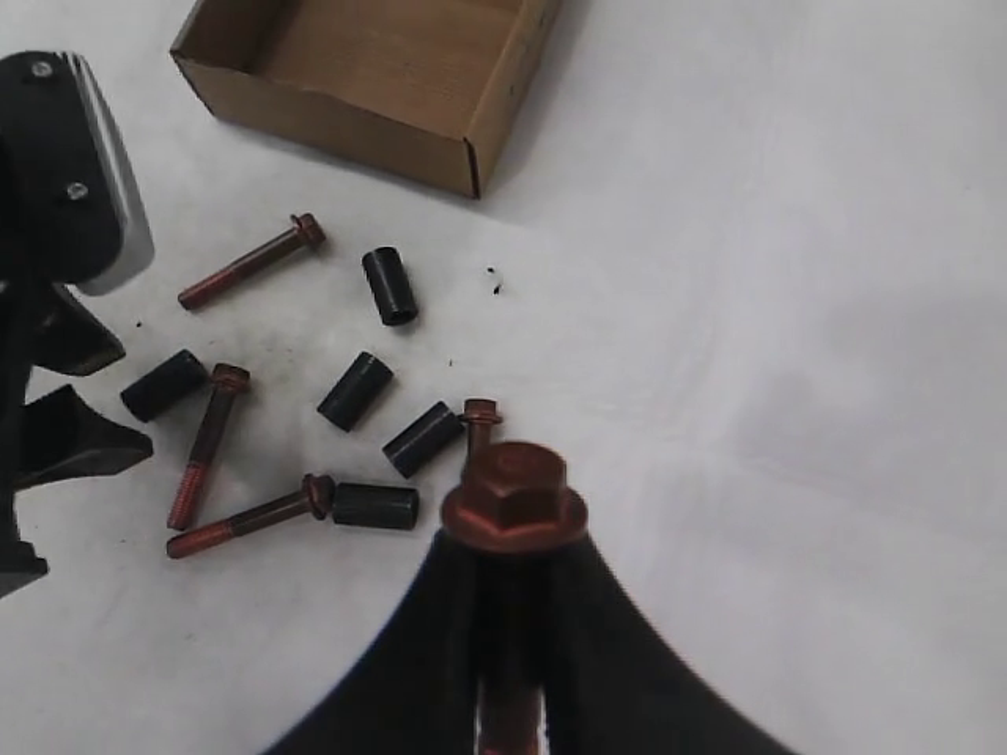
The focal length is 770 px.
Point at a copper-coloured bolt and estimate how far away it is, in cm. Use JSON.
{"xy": [480, 416], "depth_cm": 34.4}
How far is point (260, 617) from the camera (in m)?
0.33
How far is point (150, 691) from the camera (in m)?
0.32
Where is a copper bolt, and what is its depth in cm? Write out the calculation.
Location: (312, 499)
Edge pixels: (178, 535), (333, 492)
Span in the image = √((333 − 178)² + (535 − 492)²) = 161 px
Actual span ≈ 7.2 cm
Depth = focal length × actual span / span in the image = 770 × 7.2 / 161 = 34.4 cm
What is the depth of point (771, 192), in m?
0.38
